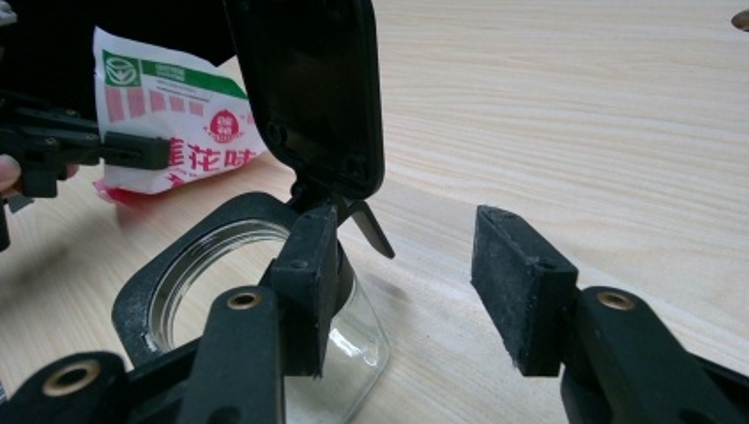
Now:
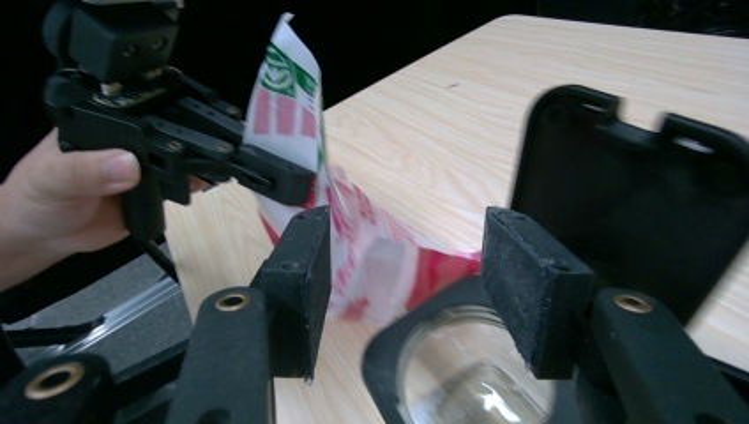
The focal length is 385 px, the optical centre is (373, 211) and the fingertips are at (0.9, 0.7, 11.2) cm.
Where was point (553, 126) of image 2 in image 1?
[245, 9]
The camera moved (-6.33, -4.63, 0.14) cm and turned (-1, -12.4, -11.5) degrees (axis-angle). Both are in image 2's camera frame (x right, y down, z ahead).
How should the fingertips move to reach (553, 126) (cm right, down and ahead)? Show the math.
In image 1: (245, 9)
Lens distortion: small
With the camera's turn undone = (245, 9) rotated by (1, 12.4, 11.5) degrees = (373, -5)
Parallax in x = 373 − 553 = -180 px
Pixels from centre = 373 − 373 = 0 px
Depth = (focal length × move right − pixels from centre × move ahead) ÷ parallax = (385 × (-6.33) − 0 × 0.14) ÷ (-180) = (-2437.05 − 0) ÷ (-180) = -2437.05 ÷ (-180) = 13.5 cm
Right of the camera = (x − centre x) × depth ÷ focal length = (553 − 373) × 13.5 ÷ 385 = 6.3 cm
Down from the camera = (y − centre y) × depth ÷ focal length = (126 − 211) × 13.5 ÷ 385 = -3.0 cm
From the fingertips = (right, down, depth) − fingertips = (6.3, -3.0, 13.5) − (0.9, 0.7, 11.2) = (5.4, -3.7, 2.3) cm
Between the fingers? no
